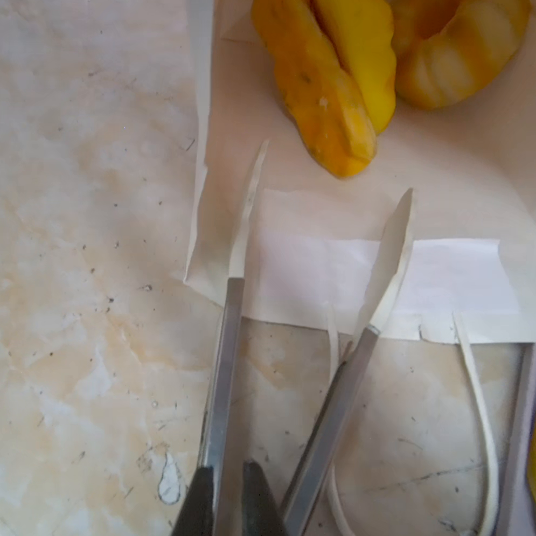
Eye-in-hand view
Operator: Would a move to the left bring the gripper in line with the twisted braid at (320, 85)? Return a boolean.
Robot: False
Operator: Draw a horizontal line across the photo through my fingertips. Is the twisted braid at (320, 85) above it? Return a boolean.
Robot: True
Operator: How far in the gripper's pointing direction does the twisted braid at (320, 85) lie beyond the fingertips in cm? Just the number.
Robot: 17.4
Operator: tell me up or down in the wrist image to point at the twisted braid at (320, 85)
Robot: up
